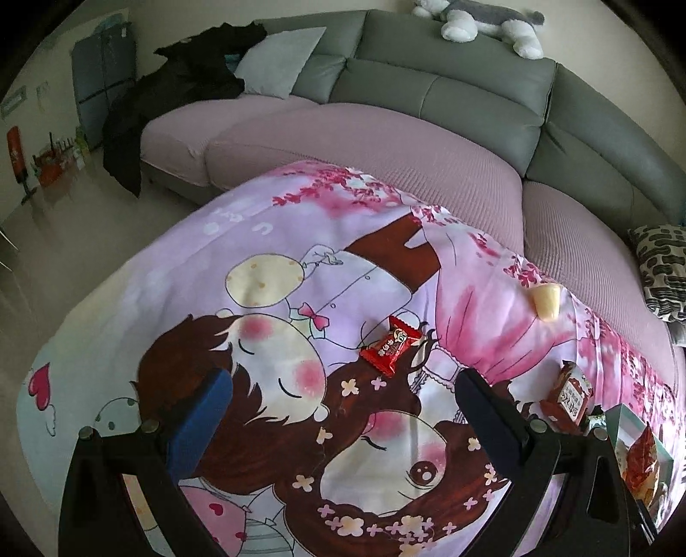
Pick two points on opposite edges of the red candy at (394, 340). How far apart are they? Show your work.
Real span ≈ 4.1 cm
Opposite edges: (374, 366), (408, 325)
Span in pixels = √((408 - 374)² + (366 - 325)²) = 53 px
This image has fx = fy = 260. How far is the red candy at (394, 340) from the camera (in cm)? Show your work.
Depth = focal length · real span / span in pixels = 260 · 4.1 / 53 = 20.1 cm
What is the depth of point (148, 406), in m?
0.141
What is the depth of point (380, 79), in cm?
71.9
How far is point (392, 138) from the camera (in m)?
0.526
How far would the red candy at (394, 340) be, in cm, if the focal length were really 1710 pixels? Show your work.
Depth = focal length · real span / span in pixels = 1710 · 4.1 / 53 = 132.3 cm
